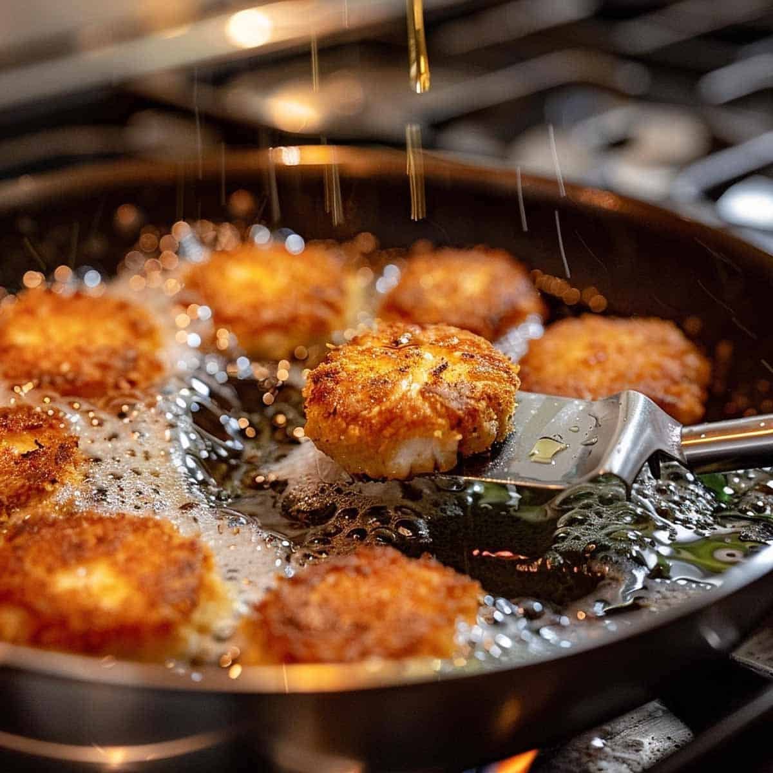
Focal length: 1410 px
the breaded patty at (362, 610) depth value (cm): 38.7
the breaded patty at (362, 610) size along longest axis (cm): 6.6
